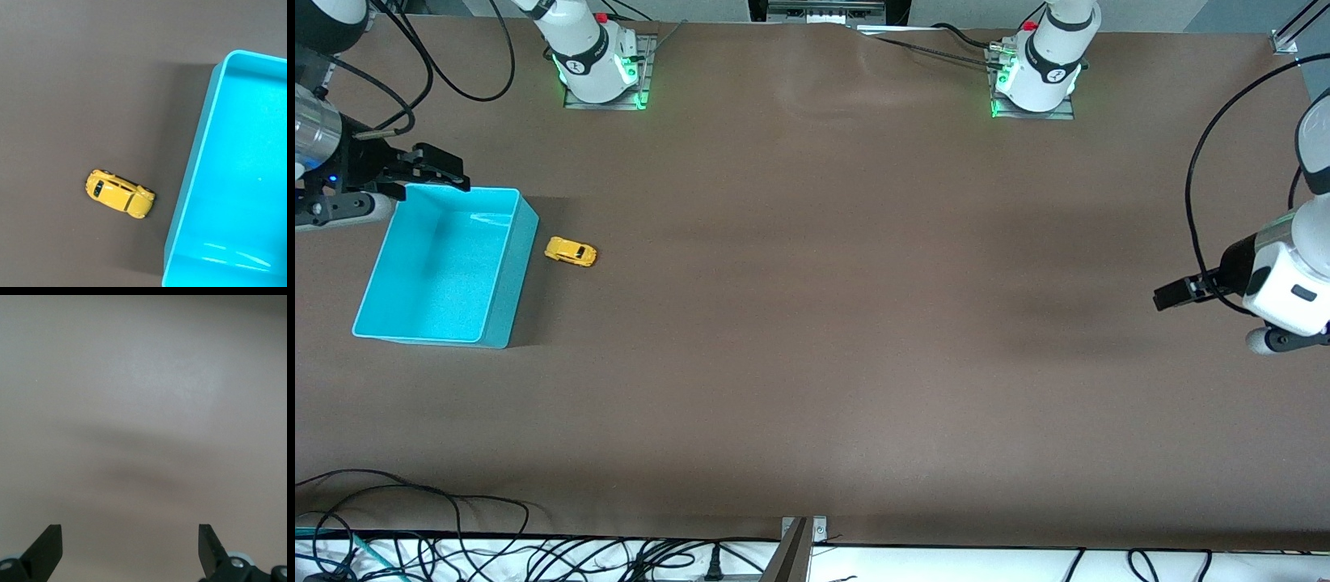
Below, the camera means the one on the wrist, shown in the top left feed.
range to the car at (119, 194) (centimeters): 50.8
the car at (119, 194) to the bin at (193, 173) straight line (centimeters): 12.8
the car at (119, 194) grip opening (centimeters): 4.7
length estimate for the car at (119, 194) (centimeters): 10.7
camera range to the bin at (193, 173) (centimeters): 41.9
